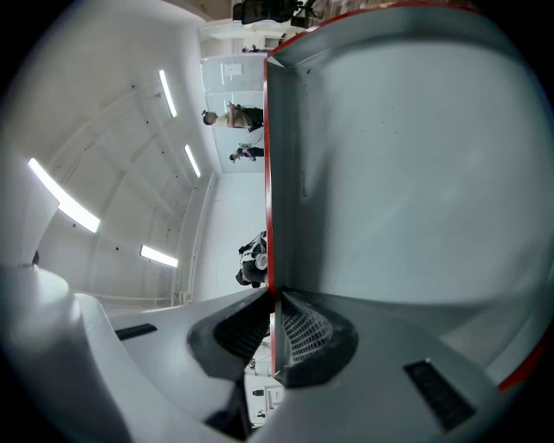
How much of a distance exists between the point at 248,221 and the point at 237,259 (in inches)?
54.83

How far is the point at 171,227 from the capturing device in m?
3.718

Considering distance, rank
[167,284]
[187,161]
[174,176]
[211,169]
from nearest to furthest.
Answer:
[167,284] < [174,176] < [187,161] < [211,169]

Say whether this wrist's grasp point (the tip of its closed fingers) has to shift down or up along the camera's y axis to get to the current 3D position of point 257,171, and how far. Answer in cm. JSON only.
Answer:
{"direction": "up", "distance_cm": 237.8}

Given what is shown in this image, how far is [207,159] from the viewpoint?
4688 mm

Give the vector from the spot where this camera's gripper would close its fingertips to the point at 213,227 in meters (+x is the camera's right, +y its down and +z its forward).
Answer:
(-2.242, 0.064, 4.389)

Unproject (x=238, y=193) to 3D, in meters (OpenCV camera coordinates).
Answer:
(-1.535, -1.304, 5.255)

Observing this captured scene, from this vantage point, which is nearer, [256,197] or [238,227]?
[238,227]

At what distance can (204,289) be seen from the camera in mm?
3529

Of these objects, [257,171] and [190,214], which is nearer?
[190,214]

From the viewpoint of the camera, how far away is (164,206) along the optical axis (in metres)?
3.297

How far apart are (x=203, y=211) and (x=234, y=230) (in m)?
1.310

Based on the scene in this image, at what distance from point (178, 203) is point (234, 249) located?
2.660 m

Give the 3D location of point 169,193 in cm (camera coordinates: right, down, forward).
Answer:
(-348.0, -103.2, 355.7)

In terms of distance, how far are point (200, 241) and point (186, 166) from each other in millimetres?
2953

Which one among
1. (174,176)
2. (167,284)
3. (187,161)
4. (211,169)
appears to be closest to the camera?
(167,284)

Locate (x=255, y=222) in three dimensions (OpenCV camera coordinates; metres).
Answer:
(-0.714, -0.070, 4.710)

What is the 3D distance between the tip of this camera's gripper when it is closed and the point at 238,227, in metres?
4.661

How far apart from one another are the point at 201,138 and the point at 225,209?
2834 mm

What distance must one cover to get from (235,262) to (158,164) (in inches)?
151.30

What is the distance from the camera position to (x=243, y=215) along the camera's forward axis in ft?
15.764

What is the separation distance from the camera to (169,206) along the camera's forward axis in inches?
138.59

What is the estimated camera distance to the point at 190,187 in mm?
4838

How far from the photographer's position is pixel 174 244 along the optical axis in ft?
12.423

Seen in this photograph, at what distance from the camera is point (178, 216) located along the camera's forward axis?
4110 mm

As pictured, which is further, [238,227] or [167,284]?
[238,227]
